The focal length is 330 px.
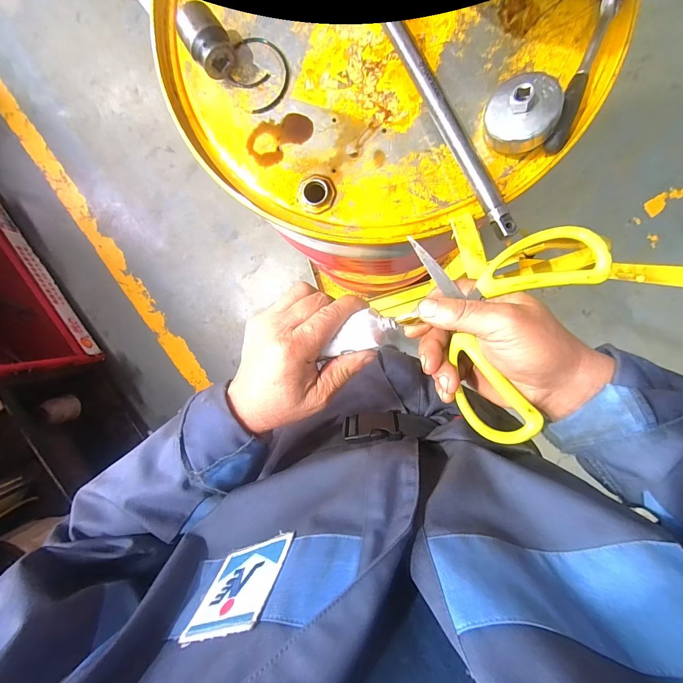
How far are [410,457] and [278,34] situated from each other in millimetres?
527

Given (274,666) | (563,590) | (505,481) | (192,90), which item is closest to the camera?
(274,666)

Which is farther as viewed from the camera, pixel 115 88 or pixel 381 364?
pixel 115 88

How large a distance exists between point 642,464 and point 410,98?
44.0 cm

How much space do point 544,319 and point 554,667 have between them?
0.174m

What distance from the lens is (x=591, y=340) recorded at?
1.248 metres

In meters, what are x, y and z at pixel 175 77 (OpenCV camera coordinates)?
(-0.221, -0.350, 0.435)

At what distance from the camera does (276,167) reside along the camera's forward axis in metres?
0.429

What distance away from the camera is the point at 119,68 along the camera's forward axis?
134.6 centimetres

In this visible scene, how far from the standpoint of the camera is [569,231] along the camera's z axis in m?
0.224

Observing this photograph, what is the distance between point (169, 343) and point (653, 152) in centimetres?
200.4

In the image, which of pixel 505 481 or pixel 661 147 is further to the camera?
pixel 661 147

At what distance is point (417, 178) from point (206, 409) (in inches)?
14.11

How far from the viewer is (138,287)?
1431mm

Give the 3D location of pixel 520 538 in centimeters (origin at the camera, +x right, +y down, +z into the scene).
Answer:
(11.1, 12.2, 20.3)

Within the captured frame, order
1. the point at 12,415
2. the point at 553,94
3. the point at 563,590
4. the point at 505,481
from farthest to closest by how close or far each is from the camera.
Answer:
the point at 12,415 > the point at 553,94 > the point at 505,481 > the point at 563,590

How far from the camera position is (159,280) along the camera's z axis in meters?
1.406

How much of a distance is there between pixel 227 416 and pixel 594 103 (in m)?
0.517

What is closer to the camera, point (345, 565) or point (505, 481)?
point (345, 565)

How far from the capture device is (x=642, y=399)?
0.658 ft

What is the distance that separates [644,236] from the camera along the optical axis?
119.2cm

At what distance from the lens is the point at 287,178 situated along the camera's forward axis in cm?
42.6

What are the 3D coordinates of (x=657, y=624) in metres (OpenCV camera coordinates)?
(0.151, 0.135, 0.156)
